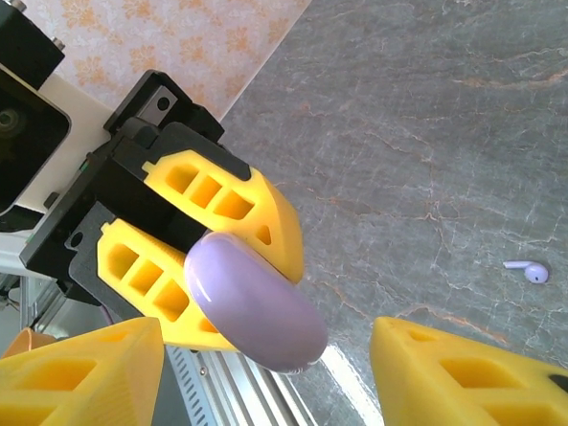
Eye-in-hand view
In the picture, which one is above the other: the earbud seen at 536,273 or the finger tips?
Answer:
the earbud seen at 536,273
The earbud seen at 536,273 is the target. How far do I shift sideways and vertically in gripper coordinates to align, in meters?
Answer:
0.225 m right, 0.122 m down
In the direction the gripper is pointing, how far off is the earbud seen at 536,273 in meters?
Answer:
0.179 m
